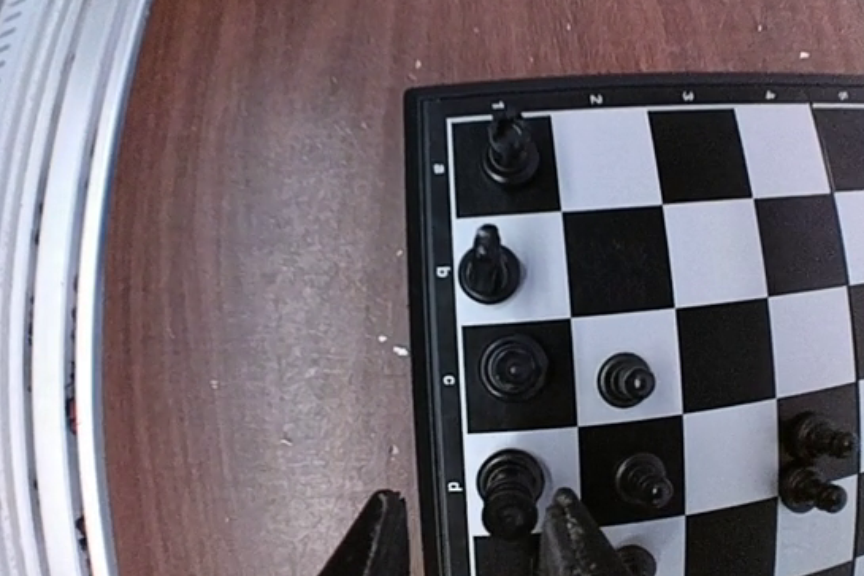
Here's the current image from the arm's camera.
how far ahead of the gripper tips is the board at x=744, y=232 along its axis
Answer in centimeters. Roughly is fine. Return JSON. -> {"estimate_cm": 8}
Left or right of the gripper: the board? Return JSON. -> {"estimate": "right"}
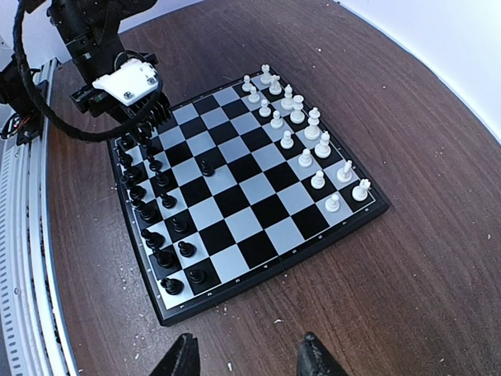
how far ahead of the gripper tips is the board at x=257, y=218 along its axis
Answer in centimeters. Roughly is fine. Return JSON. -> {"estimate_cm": 20}
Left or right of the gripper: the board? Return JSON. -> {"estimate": "right"}
